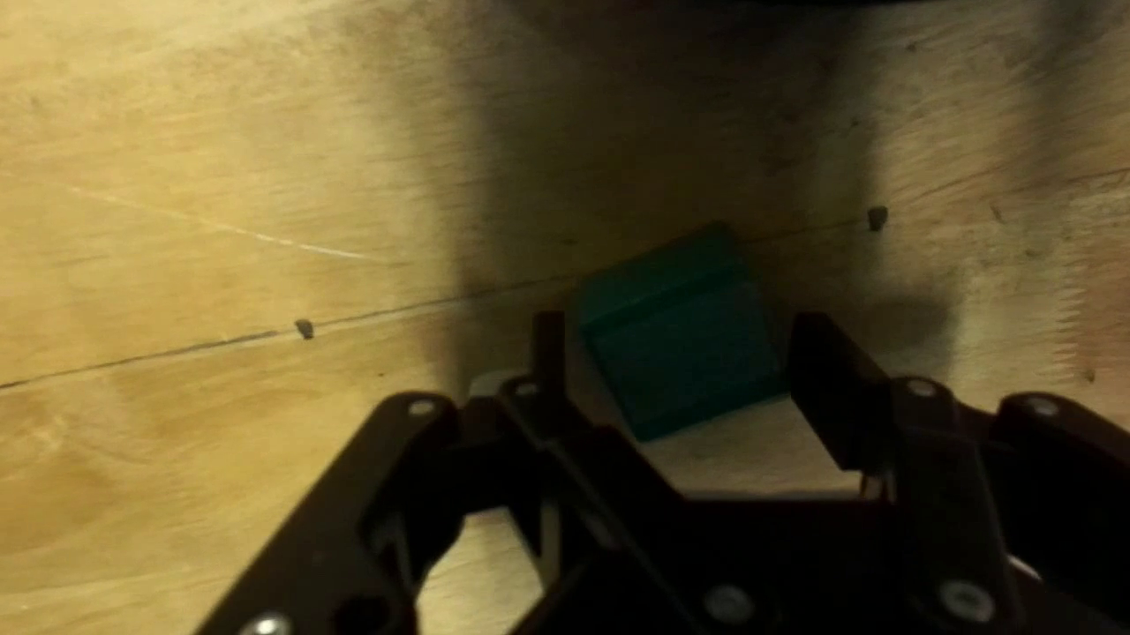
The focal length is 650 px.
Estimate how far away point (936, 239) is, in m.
0.153
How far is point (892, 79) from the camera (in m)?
0.140
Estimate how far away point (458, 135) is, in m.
0.149
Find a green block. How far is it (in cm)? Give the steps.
Position in the image: (673, 320)
Edge pixels: (600, 372), (762, 302)
Apparent span = √((762 - 600)² + (372 - 302)²) = 176 px
Physical span ≈ 3.9 cm
Depth = focal length × physical span / apparent span = 650 × 3.9 / 176 = 14.4 cm
